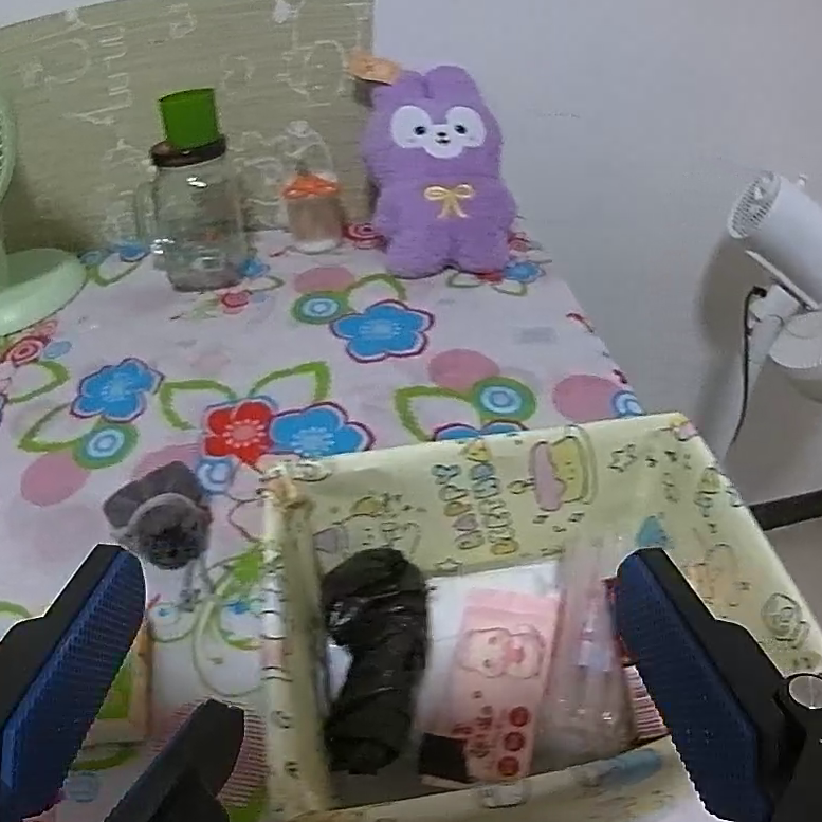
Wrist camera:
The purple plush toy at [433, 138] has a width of 12.1 centimeters.
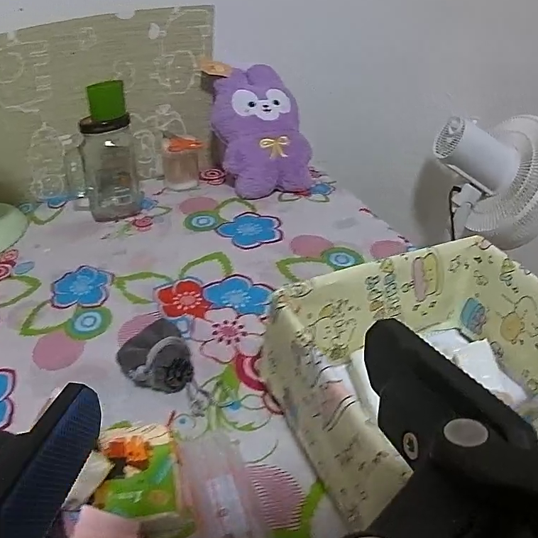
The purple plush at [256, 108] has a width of 11.8 centimeters.
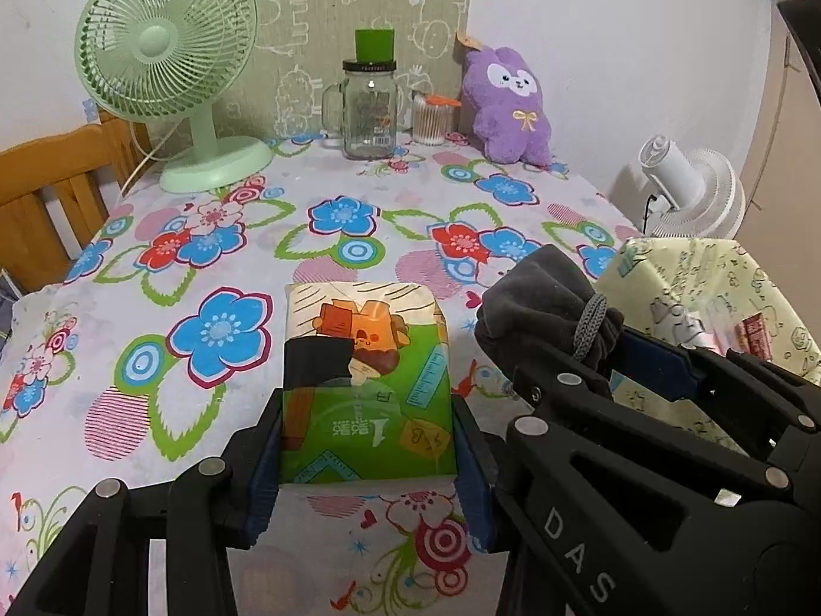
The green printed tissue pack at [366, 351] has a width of 5.1 centimeters.
